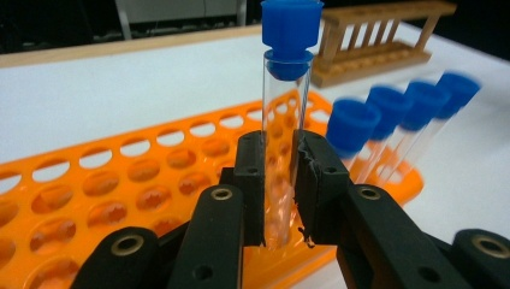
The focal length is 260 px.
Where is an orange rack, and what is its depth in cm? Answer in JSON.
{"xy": [113, 183], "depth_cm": 14.4}
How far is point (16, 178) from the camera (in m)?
0.145
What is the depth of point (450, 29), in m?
0.907
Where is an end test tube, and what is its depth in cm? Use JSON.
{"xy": [291, 16], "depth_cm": 6.1}
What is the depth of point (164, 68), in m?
0.347
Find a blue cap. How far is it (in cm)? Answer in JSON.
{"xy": [355, 117], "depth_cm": 9.1}
